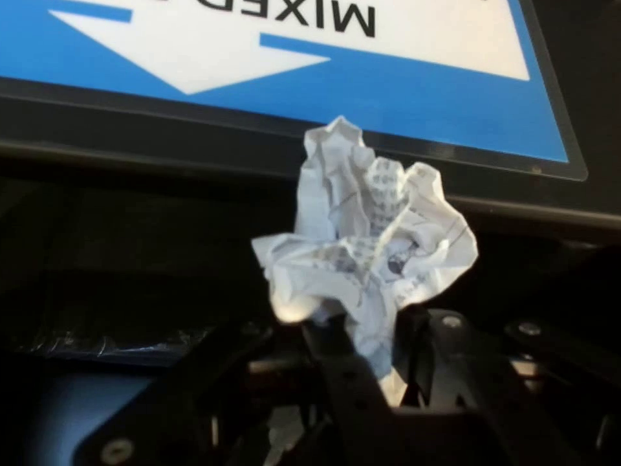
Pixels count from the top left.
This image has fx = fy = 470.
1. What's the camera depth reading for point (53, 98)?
0.144 m.
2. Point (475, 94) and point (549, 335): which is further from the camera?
Point (475, 94).
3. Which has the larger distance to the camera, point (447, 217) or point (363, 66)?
Point (363, 66).
